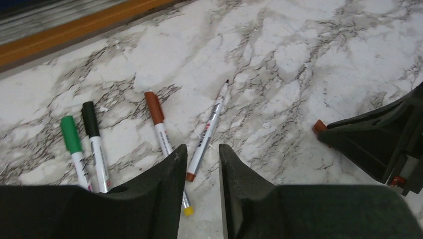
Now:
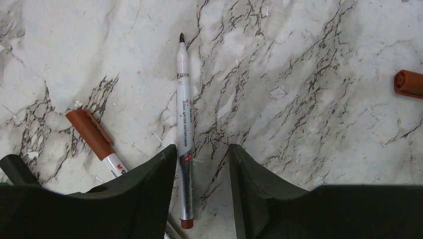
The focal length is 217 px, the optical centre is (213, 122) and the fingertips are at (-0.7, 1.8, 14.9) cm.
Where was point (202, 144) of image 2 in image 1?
[218, 138]
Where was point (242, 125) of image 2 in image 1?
[244, 135]
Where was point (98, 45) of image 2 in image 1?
[176, 68]
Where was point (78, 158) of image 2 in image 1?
[135, 121]
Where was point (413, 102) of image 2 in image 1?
[328, 151]
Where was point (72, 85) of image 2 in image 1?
[151, 80]
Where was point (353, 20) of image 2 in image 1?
[305, 106]
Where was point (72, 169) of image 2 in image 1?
[127, 126]
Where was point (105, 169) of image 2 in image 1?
[150, 133]
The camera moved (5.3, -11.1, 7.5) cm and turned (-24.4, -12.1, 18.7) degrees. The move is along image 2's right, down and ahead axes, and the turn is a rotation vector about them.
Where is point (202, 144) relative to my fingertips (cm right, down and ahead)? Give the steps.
In image 1: (218, 138)
Lens distortion: small
Corrected for the turn = (218, 138) rotated by (24.4, 12.1, -18.7) degrees = (256, 32)
Shift in y = 32 - 144 = -112 px
Pixels from centre = 32 - 122 = -90 px
Depth = (focal length · move down - pixels from centre · move ahead) / shift = (217 · (-11.1) - (-90) · 7.5) / (-112) = (-2408.7 - (-675)) / (-112) = -1733.7 / (-112) = 15.5 cm
Right of the camera = (x - centre x) · depth / focal length = (202 - 213) · 15.5 / 217 = -0.8 cm
Down from the camera = (y - centre y) · depth / focal length = (144 - 122) · 15.5 / 217 = 1.6 cm
Offset = (right, down, depth) - fingertips = (-0.8, 1.6, 15.5) - (-0.7, 1.8, 14.9) = (-0.1, -0.2, 0.6) cm
Between the fingers? maybe
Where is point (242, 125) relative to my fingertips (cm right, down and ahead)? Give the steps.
In image 1: (244, 135)
Lens distortion: small
Corrected for the turn = (244, 135) rotated by (24.4, 12.1, -18.7) degrees = (284, 17)
Shift in y = 17 - 125 = -108 px
Pixels from centre = 17 - 122 = -105 px
Depth = (focal length · move down - pixels from centre · move ahead) / shift = (217 · (-11.1) - (-105) · 7.5) / (-108) = (-2408.7 - (-787.5)) / (-108) = -1621.2 / (-108) = 15.0 cm
Right of the camera = (x - centre x) · depth / focal length = (242 - 213) · 15.0 / 217 = 2.0 cm
Down from the camera = (y - centre y) · depth / focal length = (125 - 122) · 15.0 / 217 = 0.2 cm
Offset = (right, down, depth) - fingertips = (2.0, 0.2, 15.0) - (-0.7, 1.8, 14.9) = (2.7, -1.6, 0.1) cm
Between the fingers? maybe
